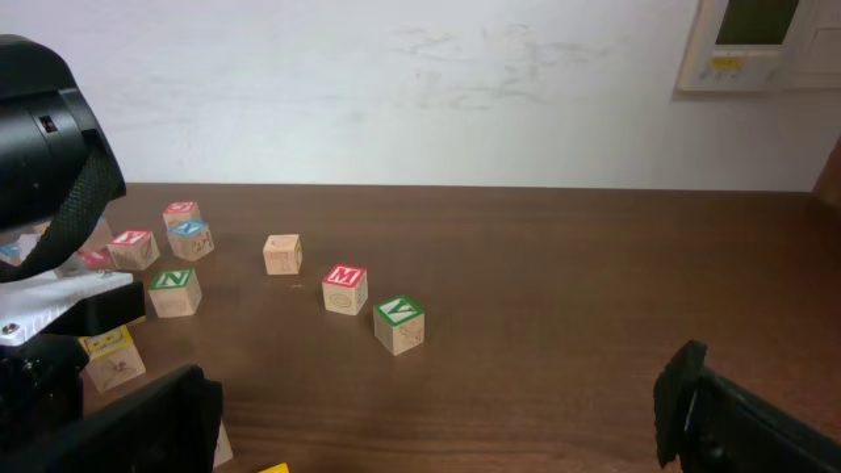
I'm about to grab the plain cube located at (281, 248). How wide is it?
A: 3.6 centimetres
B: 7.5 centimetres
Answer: A: 3.6 centimetres
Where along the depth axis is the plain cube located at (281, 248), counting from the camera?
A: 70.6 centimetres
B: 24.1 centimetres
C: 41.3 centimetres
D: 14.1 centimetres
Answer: C: 41.3 centimetres
